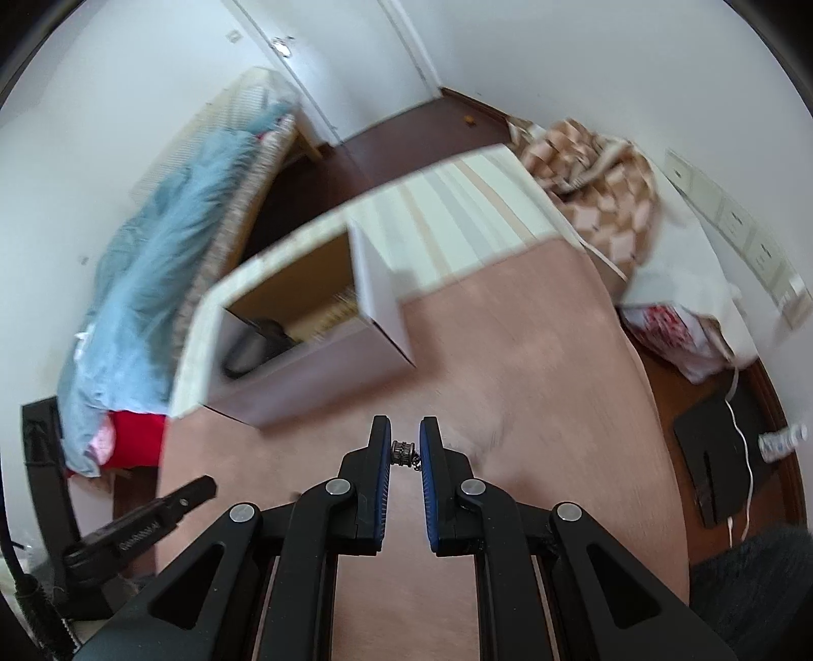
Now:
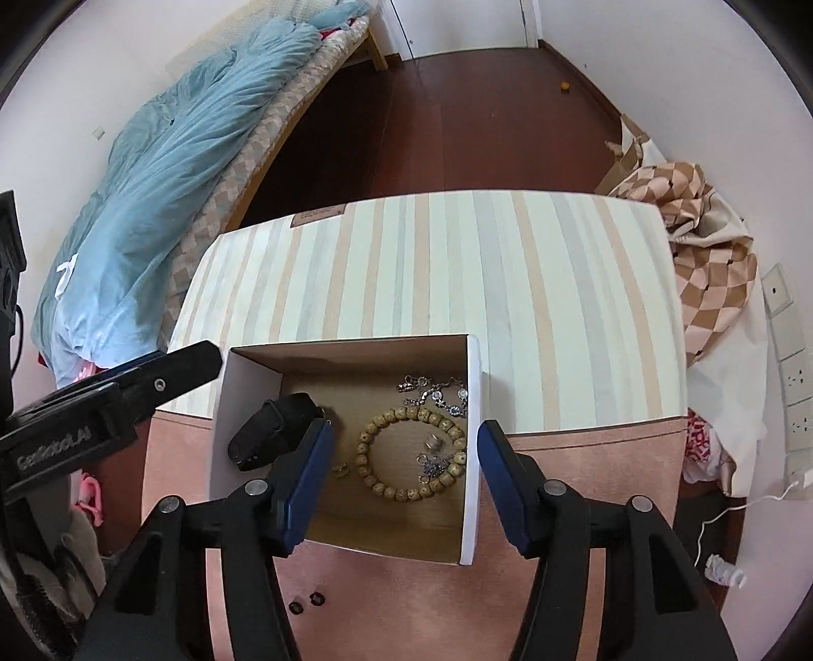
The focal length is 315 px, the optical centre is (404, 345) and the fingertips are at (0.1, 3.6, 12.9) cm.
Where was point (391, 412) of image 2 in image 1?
[330, 313]
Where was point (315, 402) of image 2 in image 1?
[287, 334]
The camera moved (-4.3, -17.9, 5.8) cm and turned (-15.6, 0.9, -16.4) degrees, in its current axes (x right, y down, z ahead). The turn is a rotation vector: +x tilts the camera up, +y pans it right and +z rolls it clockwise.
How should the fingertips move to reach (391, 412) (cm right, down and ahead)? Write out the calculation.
Same point in image 1: (330, 313)
Lens distortion: small
With the camera's turn undone = (330, 313) rotated by (15.6, -0.9, 16.4) degrees = (345, 200)
Shift in y = 200 - 412 = -212 px
Pixels from centre = 200 - 345 = -145 px
Depth = (focal length · move down - pixels from centre · move ahead) / shift = (315 · (-17.9) - (-145) · 5.8) / (-212) = (-5638.5 - (-841)) / (-212) = -4797.5 / (-212) = 22.6 cm
Right of the camera = (x - centre x) · depth / focal length = (391 - 404) · 22.6 / 315 = -0.9 cm
Down from the camera = (y - centre y) · depth / focal length = (412 - 345) · 22.6 / 315 = 4.8 cm
Offset = (right, down, depth) - fingertips = (-0.9, 4.8, 22.6) - (0.1, 3.6, 12.9) = (-1.0, 1.2, 9.7) cm
Between the fingers? no
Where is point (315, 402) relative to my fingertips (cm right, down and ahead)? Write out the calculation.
Same point in image 1: (287, 334)
Lens distortion: small
With the camera's turn undone = (287, 334) rotated by (15.6, -0.9, 16.4) degrees = (295, 209)
Shift in y = 209 - 402 = -193 px
Pixels from centre = 209 - 345 = -136 px
Depth = (focal length · move down - pixels from centre · move ahead) / shift = (315 · (-17.9) - (-136) · 5.8) / (-193) = (-5638.5 - (-788.8)) / (-193) = -4849.7 / (-193) = 25.1 cm
Right of the camera ≈ -7.3 cm
Down from the camera ≈ 4.7 cm
Offset = (right, down, depth) - fingertips = (-7.3, 4.7, 25.1) - (0.1, 3.6, 12.9) = (-7.4, 1.1, 12.2) cm
Between the fingers? no
